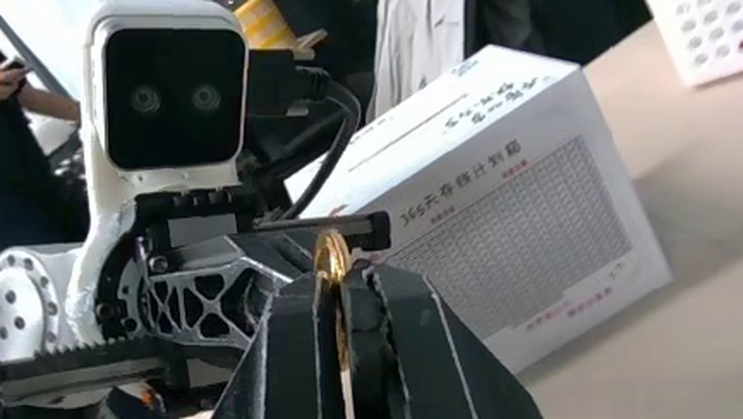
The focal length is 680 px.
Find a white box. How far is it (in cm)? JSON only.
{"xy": [489, 201], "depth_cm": 37.2}
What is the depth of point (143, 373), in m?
0.171
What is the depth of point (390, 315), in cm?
7.8
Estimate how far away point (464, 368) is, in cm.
7.0
